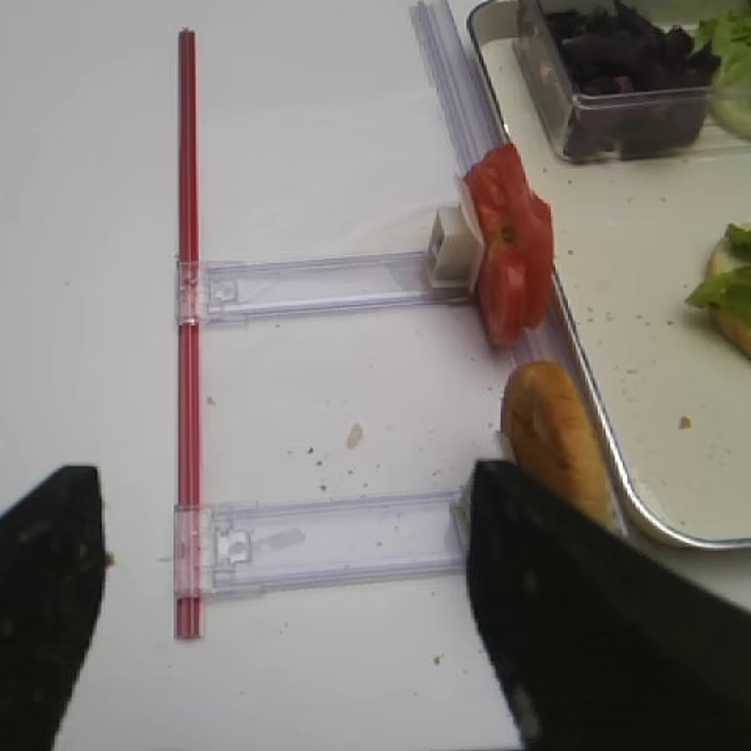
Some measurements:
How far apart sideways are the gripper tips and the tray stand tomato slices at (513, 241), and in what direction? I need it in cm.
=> Right by 10.7 centimetres.
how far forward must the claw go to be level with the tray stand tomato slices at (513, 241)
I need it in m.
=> 0.238 metres.
